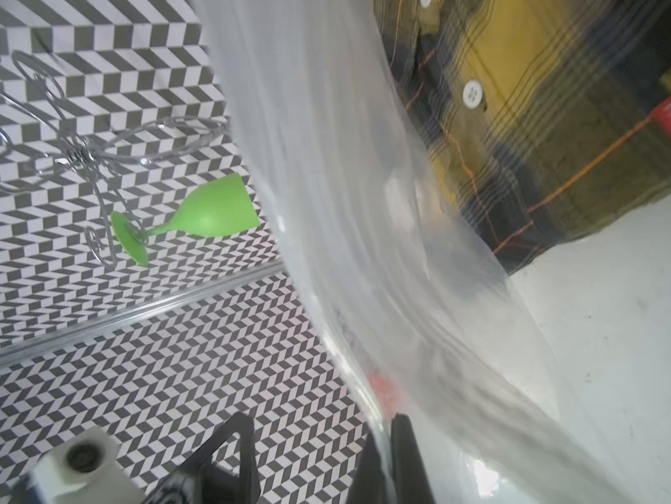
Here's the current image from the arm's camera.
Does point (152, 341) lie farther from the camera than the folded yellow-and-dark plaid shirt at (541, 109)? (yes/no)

yes

